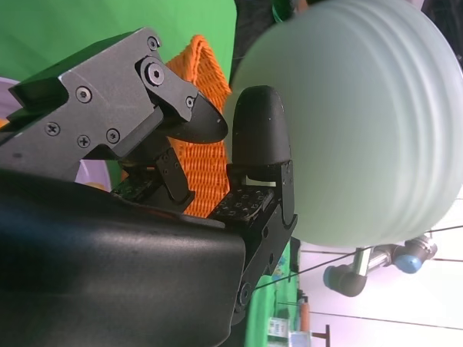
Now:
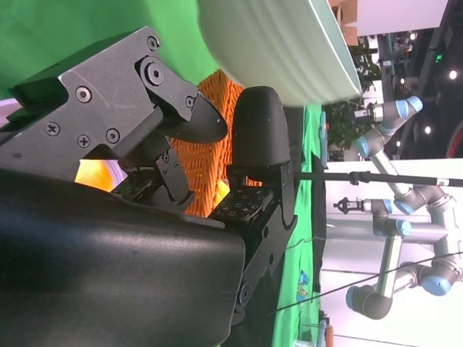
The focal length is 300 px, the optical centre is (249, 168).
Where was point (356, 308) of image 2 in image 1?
[333, 286]
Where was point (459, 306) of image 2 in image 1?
[429, 282]
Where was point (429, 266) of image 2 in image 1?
[402, 245]
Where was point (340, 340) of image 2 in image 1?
[316, 317]
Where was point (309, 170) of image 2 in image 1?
hidden
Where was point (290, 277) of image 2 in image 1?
hidden
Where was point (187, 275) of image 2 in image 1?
on the gripper
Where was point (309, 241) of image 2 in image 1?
hidden
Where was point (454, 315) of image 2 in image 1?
[424, 291]
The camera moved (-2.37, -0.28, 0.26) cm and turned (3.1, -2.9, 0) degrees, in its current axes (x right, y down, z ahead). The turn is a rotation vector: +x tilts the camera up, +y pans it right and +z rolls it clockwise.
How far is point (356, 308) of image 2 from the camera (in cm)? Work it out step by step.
Match in image 1: (333, 286)
Lens distortion: small
With the camera's turn undone = (333, 286) rotated by (-3.1, 2.9, 0) degrees = (352, 307)
Disparity in x = 352 - 356 = -4 px, too small to triangulate
Estimated depth: about 129.8 cm
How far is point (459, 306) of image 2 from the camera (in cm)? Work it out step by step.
Match in image 1: (429, 282)
Lens distortion: small
With the camera's turn undone = (429, 282) rotated by (-3.1, 2.9, 0) degrees = (455, 305)
Disparity in x = 455 - 459 = -4 px, too small to triangulate
Estimated depth: about 150.0 cm
